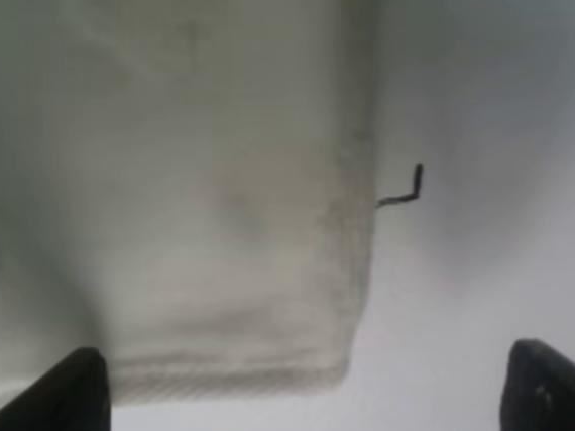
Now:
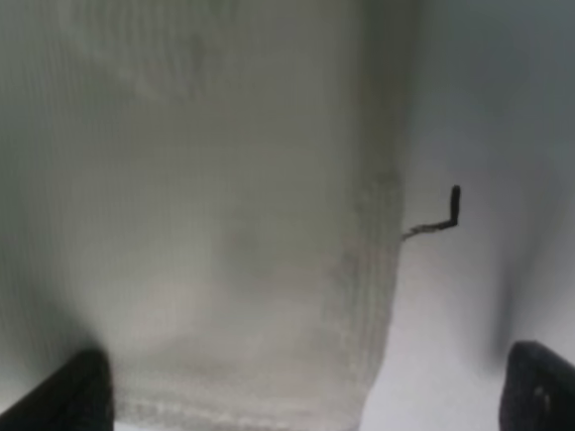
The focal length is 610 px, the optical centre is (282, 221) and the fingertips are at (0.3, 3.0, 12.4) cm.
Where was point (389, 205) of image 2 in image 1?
[366, 160]
